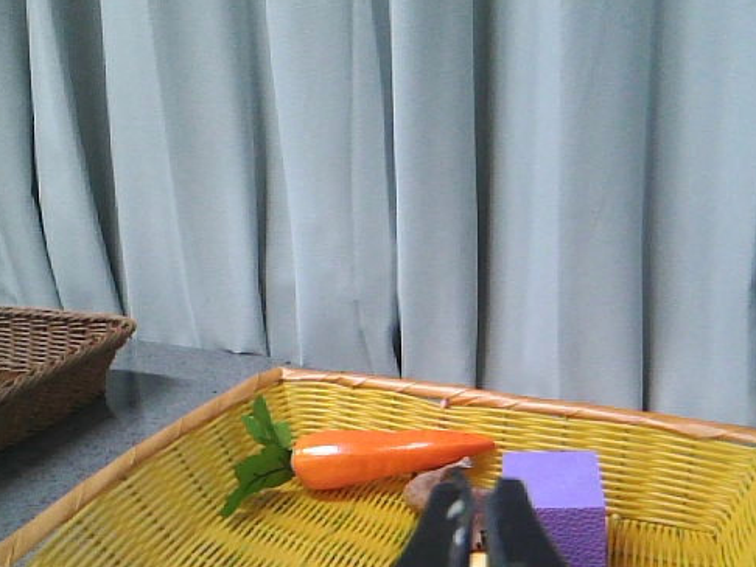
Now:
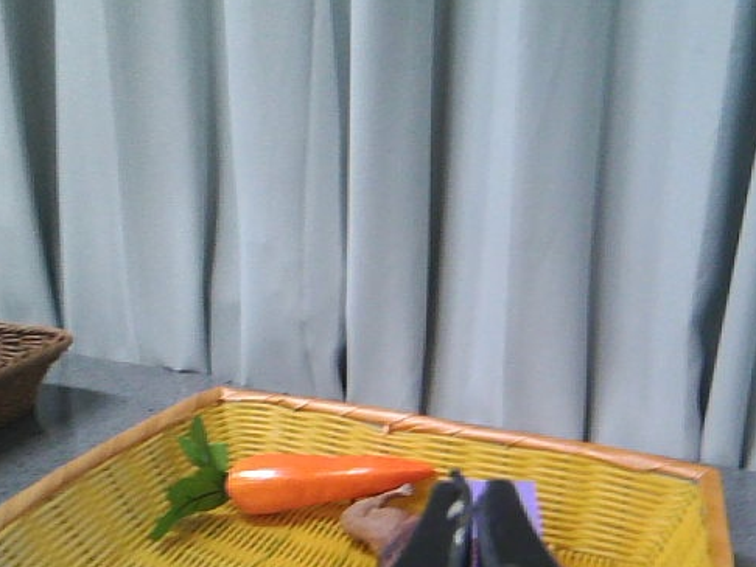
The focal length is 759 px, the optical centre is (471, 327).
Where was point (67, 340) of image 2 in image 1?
[131, 327]
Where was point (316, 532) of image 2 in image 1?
[380, 505]
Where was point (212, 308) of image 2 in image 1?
[267, 291]
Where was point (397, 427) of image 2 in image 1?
[454, 402]
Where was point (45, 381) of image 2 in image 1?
[113, 367]
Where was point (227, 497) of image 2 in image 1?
[292, 474]
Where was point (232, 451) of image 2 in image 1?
[294, 429]
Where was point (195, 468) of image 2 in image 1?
[260, 446]
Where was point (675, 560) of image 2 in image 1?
[745, 526]
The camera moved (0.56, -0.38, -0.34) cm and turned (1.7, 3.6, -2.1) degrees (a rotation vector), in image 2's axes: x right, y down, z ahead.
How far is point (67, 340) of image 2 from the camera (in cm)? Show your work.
Match in image 1: (131, 327)
Lens distortion: small
With the camera's turn undone = (131, 327) rotated by (-1.7, -3.6, 2.1) degrees = (72, 336)
Shift in x = 72 - 67 = 5 px, too small to triangulate
Estimated depth: about 67.9 cm
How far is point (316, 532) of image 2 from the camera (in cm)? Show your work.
Match in image 1: (380, 505)
Lens distortion: small
With the camera's turn undone = (380, 505) rotated by (-1.7, -3.6, 2.1) degrees = (323, 526)
Shift in x = 323 - 316 = 7 px, too small to triangulate
Estimated depth: about 52.2 cm
